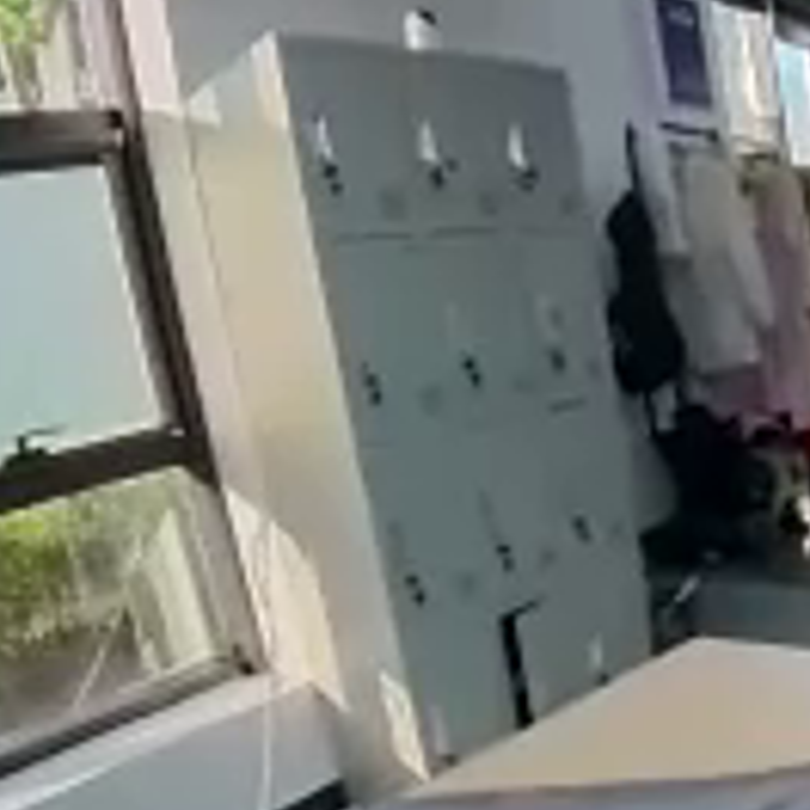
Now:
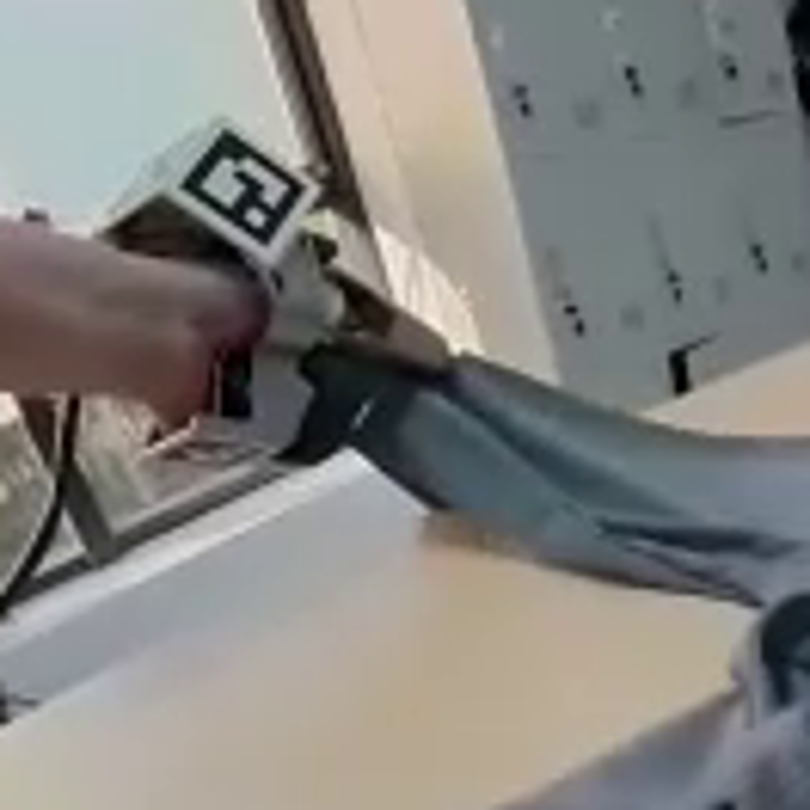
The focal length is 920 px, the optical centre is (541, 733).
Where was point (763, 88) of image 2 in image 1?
[586, 375]
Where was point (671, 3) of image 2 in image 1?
[507, 299]
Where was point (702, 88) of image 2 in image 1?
[532, 378]
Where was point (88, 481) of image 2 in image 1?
out of view
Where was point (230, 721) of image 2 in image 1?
out of view
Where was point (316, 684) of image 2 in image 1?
out of view
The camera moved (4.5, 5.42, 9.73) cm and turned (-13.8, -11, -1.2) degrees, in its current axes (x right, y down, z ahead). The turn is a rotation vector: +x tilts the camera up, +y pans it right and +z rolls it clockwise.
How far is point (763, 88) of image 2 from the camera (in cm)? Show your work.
In image 1: (586, 375)
Lens distortion: too large to triangulate
Depth ≈ 191.4 cm
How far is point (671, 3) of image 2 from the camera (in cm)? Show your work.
In image 1: (507, 299)
Lens distortion: too large to triangulate
Depth ≈ 169.7 cm
